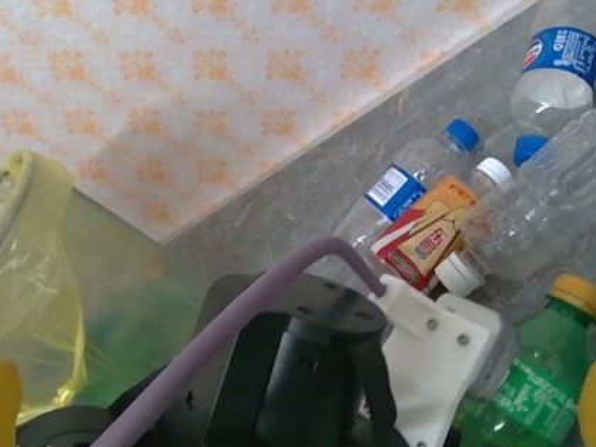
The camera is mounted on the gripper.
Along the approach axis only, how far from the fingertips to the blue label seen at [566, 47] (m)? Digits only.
0.368
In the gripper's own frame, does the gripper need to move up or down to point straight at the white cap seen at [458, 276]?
down
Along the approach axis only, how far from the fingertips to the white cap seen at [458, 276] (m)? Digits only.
0.264
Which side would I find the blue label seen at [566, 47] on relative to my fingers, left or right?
right
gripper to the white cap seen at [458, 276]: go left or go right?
right
